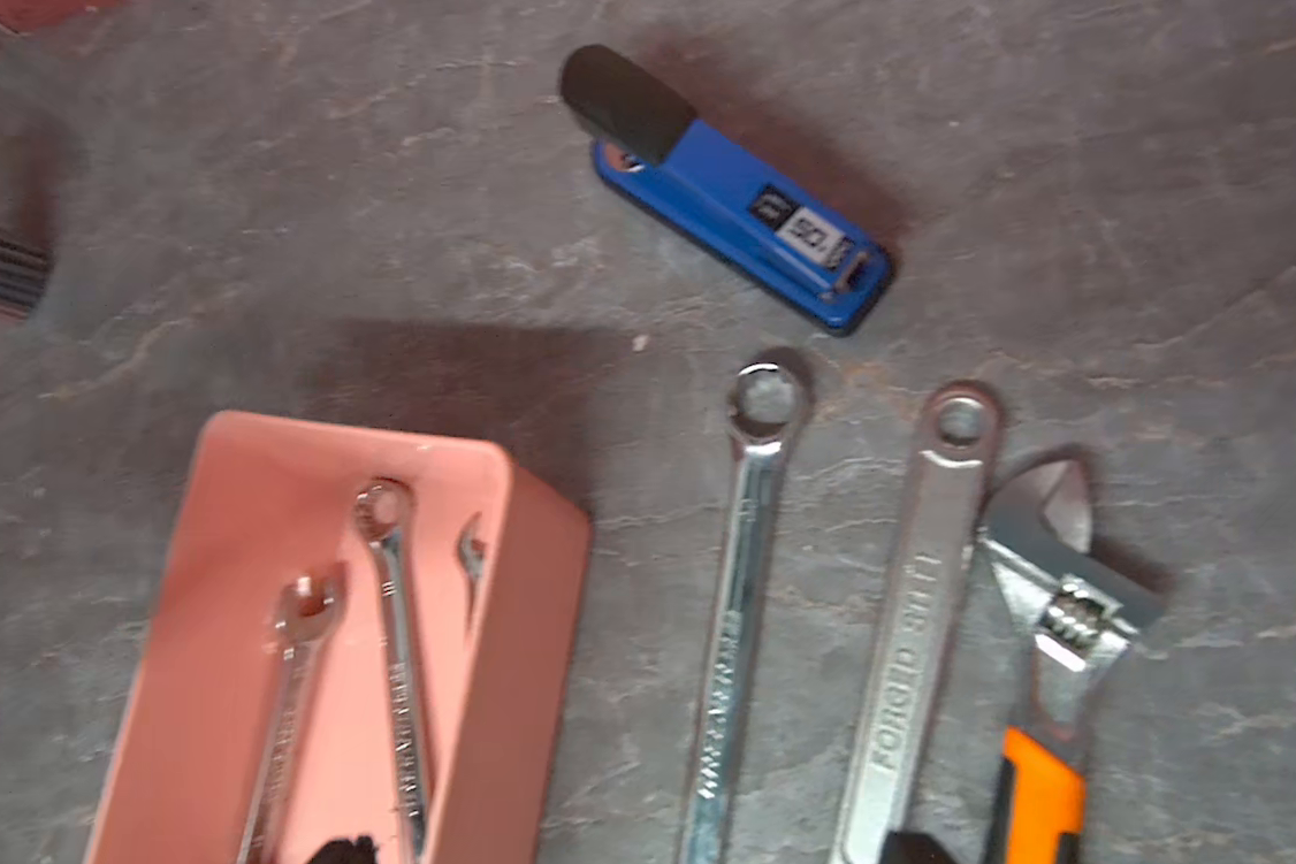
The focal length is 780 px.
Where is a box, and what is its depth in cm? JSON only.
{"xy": [507, 701], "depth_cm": 27.4}
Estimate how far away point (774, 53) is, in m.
0.351
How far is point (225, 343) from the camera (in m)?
0.466
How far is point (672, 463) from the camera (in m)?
0.327
